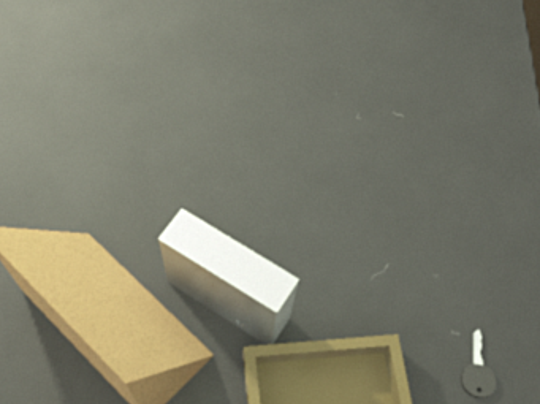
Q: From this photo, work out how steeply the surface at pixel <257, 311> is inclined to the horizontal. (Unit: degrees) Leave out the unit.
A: 90
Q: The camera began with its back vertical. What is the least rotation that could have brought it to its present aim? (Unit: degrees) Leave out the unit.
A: 62
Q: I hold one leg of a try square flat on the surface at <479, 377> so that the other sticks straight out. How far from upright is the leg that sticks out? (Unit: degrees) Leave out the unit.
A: 0
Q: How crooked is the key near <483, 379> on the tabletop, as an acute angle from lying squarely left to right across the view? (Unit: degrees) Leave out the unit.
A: 88
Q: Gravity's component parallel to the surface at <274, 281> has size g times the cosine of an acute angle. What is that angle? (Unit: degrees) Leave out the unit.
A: 90
